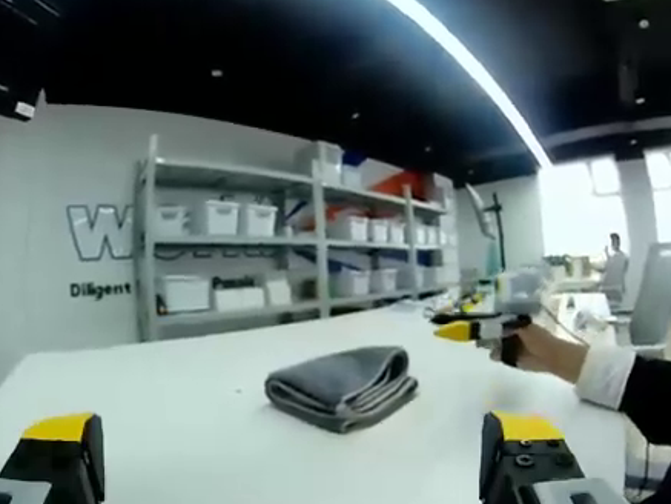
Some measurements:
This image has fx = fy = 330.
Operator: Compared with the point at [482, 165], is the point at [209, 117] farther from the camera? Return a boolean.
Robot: false
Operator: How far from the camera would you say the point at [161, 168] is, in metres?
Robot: 2.07m
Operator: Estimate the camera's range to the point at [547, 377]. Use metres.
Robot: 0.46m
